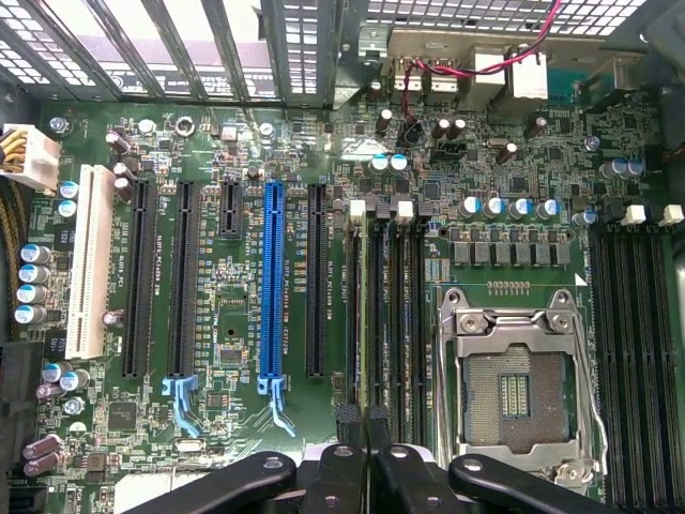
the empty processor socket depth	0.20 m
